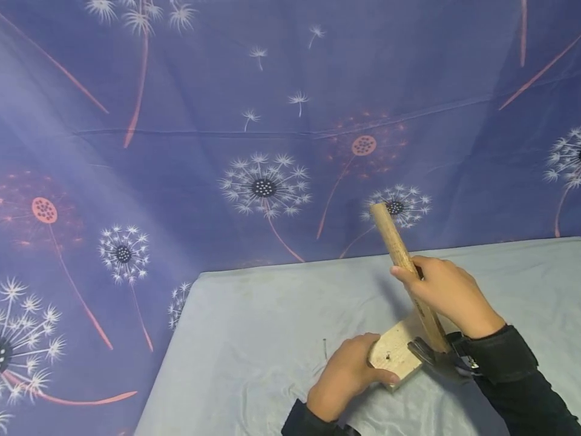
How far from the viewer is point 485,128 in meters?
0.448

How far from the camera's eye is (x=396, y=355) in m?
0.470

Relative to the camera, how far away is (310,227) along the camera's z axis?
0.624 m

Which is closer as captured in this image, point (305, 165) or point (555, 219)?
point (305, 165)

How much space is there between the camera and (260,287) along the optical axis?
70.7cm

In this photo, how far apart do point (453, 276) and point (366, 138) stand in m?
0.269

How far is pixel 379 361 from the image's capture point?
472 mm

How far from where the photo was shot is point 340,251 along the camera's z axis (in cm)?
68.3

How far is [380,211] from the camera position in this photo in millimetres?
447

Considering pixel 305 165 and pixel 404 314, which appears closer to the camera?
pixel 305 165

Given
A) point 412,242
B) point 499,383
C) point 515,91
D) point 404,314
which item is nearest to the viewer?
point 499,383

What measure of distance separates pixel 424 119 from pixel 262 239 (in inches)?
16.69

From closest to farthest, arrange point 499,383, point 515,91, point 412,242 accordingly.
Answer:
point 499,383
point 515,91
point 412,242

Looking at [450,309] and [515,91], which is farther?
[515,91]

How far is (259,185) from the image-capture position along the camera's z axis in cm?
54.4

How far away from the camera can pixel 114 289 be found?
50.8 cm

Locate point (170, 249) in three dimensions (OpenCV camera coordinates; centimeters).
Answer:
(-28.0, 8.1, 67.3)

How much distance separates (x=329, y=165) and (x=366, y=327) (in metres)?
0.366

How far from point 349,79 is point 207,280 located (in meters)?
0.626

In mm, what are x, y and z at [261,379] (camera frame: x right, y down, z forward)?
(-54, 330, 520)

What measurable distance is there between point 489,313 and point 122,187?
0.640 meters

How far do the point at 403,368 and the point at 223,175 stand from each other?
487 millimetres

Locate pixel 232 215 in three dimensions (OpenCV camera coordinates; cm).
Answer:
(-12.3, -0.6, 60.3)
